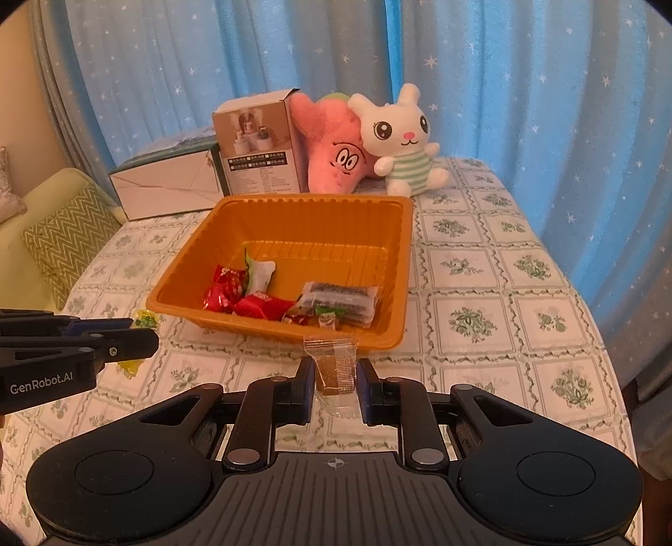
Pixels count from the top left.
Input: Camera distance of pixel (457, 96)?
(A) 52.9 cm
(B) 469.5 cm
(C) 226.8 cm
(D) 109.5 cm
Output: A
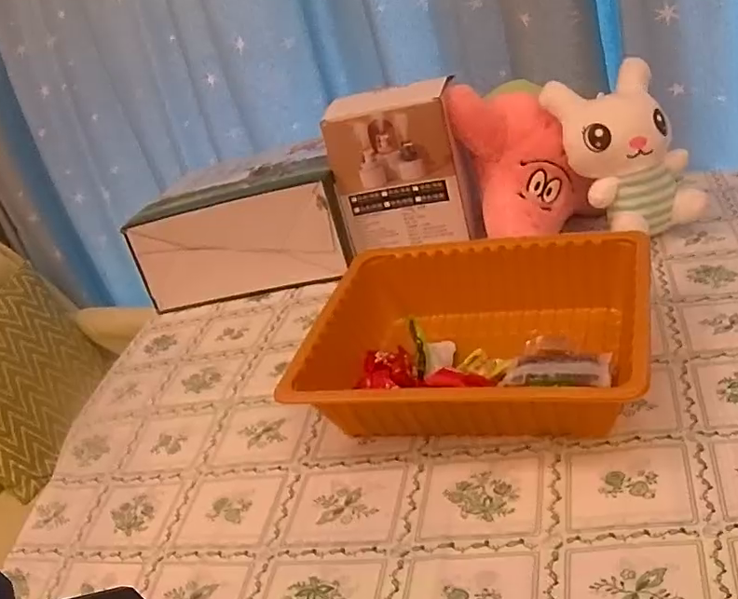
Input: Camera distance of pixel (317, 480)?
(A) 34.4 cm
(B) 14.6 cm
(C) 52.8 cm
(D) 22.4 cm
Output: C
